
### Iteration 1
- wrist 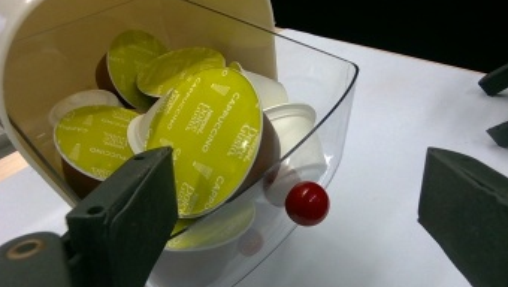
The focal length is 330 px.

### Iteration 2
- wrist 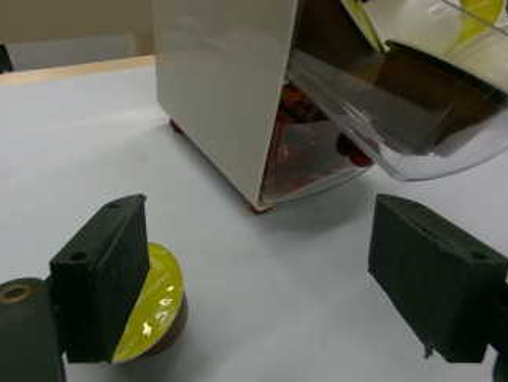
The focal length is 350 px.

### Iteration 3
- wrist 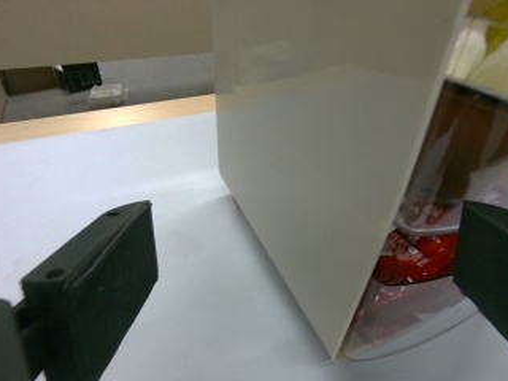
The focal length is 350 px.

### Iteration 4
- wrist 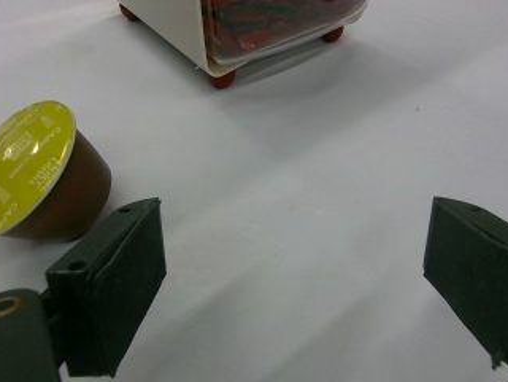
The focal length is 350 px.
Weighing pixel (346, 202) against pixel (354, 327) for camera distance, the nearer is pixel (354, 327).
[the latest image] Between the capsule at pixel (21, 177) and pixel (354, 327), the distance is 4.7 inches.
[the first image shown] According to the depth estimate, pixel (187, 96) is 5.2 inches from the camera.
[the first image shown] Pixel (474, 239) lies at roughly 2.8 inches from the camera.
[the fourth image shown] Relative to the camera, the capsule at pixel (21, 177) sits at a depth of 4.4 inches.
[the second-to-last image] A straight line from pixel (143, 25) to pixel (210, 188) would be 54.9 inches long.
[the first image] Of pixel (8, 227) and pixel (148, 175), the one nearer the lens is pixel (148, 175).
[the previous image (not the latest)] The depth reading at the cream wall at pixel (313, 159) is 5.1 inches.
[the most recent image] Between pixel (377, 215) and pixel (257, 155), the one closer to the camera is pixel (377, 215).
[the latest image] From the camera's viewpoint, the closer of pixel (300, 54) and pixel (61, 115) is pixel (61, 115).
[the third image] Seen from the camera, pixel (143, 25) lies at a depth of 56.4 inches.
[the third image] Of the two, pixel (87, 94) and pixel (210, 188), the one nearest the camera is pixel (210, 188).
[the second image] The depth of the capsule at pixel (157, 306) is 5.5 inches.
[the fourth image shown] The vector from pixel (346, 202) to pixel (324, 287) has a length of 1.6 inches.
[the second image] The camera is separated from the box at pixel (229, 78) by 8.1 inches.
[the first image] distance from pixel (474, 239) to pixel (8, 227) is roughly 15.1 inches
